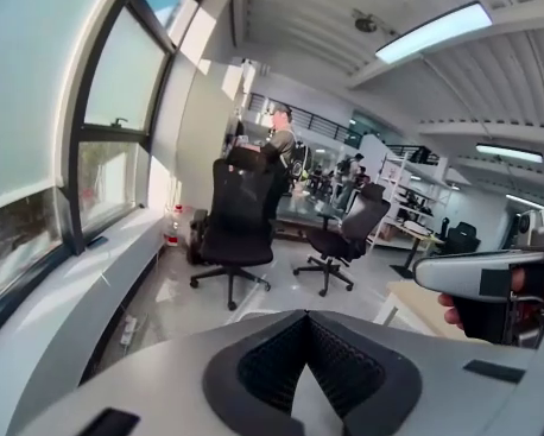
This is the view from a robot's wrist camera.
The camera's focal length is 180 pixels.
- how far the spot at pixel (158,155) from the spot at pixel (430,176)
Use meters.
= 4.42
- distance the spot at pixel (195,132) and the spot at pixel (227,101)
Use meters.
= 0.39
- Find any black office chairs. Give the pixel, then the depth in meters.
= (234,229), 1.50 metres
